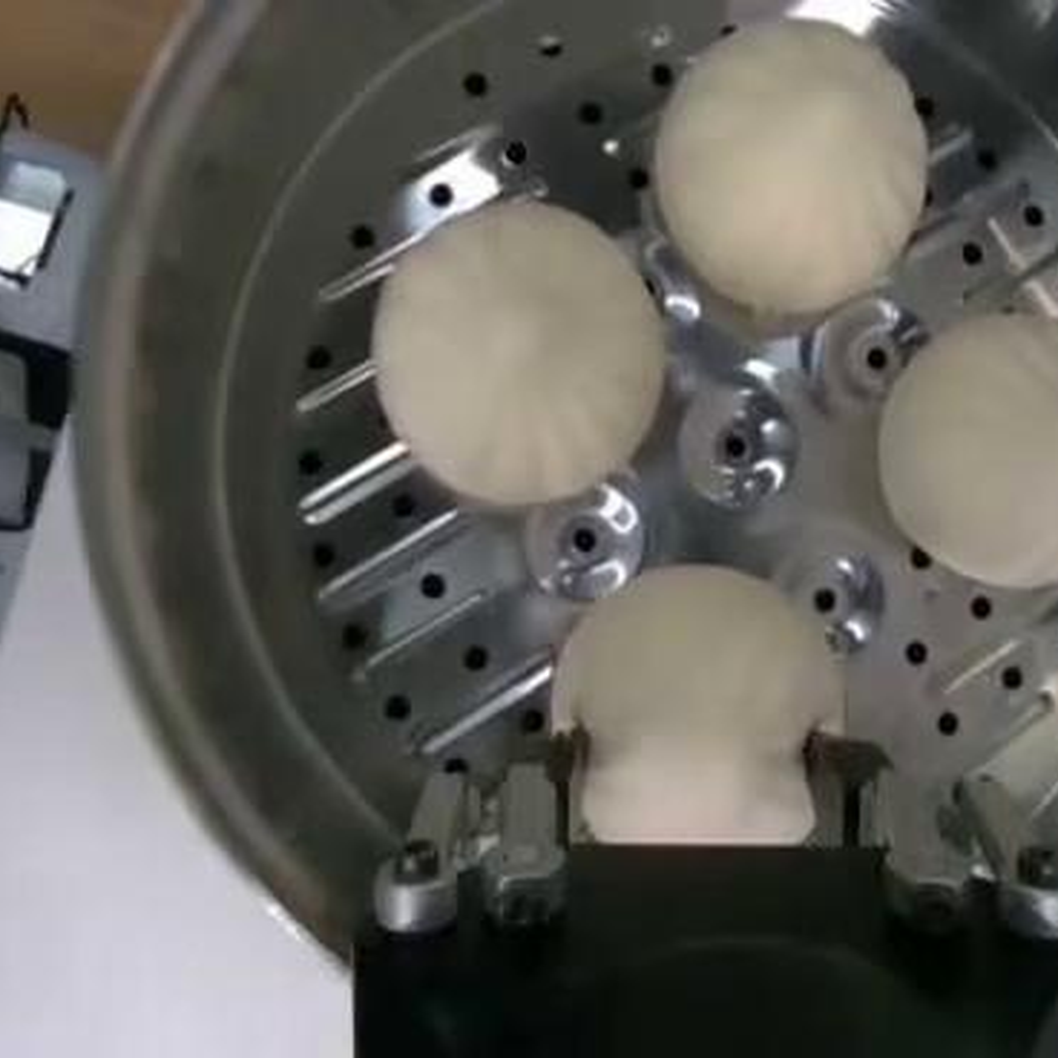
width (the freed baozi at (516, 326)) ... 7.0 cm.
sensor-to-freed baozi at (516, 326) distance ... 21.6 cm.
